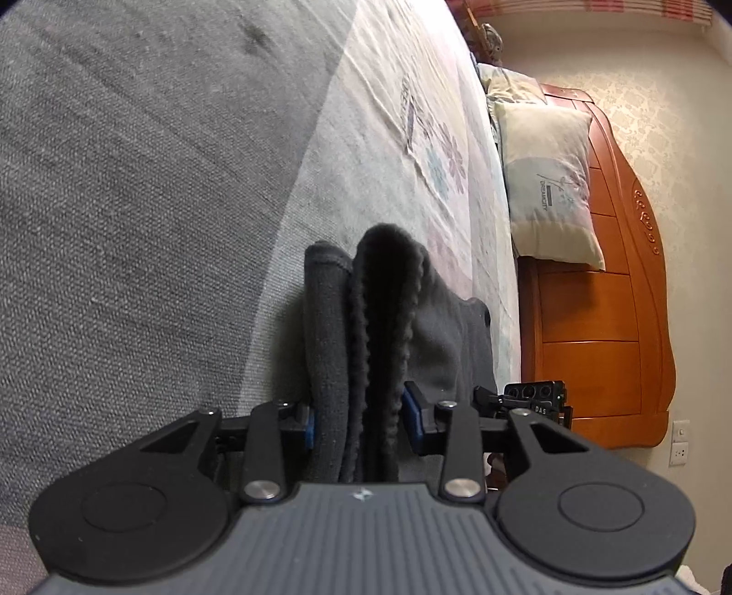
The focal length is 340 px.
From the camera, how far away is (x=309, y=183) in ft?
0.50

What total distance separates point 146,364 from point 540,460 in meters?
0.11

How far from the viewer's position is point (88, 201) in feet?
0.22

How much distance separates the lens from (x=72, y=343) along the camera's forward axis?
0.07 m

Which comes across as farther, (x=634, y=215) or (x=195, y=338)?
(x=634, y=215)

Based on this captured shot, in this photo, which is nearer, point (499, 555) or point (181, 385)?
point (499, 555)

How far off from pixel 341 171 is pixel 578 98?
191.1 cm

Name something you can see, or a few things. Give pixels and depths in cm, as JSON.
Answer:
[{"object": "bed", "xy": [389, 137], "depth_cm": 23.8}, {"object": "bunched dark garment", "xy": [379, 320], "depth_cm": 13.1}]

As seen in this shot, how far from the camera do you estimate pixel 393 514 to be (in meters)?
0.06

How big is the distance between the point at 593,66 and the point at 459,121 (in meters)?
1.96

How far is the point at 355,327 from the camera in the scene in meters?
0.12

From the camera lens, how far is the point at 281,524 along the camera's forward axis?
0.05 m

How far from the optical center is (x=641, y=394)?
868 millimetres

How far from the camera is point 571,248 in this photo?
954mm

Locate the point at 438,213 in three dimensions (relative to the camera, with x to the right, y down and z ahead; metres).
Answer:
(0.081, -0.101, 0.343)

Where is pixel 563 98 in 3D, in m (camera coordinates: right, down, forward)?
(1.038, -1.086, 1.278)

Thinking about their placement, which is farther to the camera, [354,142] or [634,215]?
[634,215]

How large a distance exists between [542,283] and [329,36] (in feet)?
3.69
